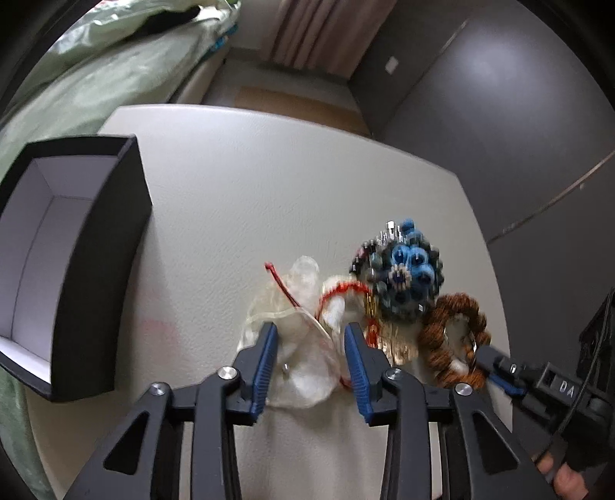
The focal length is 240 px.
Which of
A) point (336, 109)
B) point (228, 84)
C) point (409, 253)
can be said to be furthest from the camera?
point (336, 109)

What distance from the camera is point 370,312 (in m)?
0.139

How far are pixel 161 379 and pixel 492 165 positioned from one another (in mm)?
780

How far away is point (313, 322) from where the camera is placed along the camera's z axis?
4.67 inches

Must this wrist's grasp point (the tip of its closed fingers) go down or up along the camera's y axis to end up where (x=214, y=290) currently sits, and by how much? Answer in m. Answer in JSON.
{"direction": "up", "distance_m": 0.022}

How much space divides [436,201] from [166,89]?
0.463 metres

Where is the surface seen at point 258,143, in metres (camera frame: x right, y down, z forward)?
(-0.042, -0.102, 0.172)

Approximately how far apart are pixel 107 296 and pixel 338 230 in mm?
148

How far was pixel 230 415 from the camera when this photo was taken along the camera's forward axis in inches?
2.49

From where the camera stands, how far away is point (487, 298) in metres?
0.200

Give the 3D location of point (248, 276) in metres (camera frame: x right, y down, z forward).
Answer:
(-0.034, 0.005, 0.131)

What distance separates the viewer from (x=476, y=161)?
0.525m

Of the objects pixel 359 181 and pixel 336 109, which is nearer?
pixel 359 181

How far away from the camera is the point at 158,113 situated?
0.150 metres

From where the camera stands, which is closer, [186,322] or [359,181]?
[186,322]

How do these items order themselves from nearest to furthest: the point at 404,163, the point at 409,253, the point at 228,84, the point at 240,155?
the point at 409,253 → the point at 240,155 → the point at 404,163 → the point at 228,84

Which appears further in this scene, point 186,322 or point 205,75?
point 205,75

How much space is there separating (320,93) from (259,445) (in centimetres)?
145.4

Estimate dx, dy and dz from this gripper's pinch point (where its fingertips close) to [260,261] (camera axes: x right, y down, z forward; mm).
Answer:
(-28, -38, 6)

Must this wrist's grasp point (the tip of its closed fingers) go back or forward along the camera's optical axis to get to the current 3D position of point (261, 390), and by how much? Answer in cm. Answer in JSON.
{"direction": "back", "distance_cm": 5.5}

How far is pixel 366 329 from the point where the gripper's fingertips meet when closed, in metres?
0.037

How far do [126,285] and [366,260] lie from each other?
0.150 metres

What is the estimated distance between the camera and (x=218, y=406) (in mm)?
59

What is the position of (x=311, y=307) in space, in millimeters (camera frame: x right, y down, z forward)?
(1, 21, 122)

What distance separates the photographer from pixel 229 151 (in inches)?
6.26

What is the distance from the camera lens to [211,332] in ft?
0.368

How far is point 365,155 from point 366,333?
17.0cm
